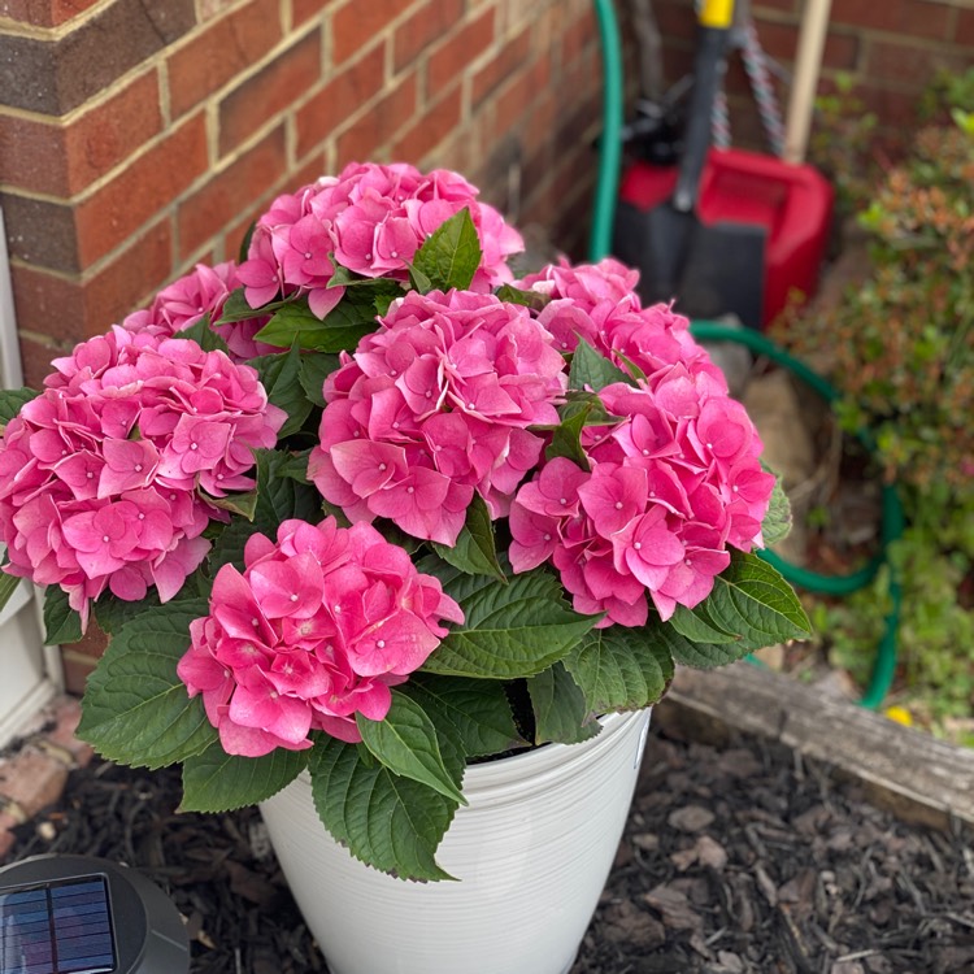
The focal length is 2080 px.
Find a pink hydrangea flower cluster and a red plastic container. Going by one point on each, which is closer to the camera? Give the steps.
Pink hydrangea flower cluster: at (648, 496), depth ≈ 134.9 cm
Red plastic container: at (755, 204), depth ≈ 241.0 cm
Depths: 134.9 < 241.0
Closer: pink hydrangea flower cluster
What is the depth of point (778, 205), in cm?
241.8
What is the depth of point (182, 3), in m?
1.615
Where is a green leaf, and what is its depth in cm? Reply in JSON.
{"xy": [508, 627], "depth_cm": 135.7}
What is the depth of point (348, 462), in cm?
134.5
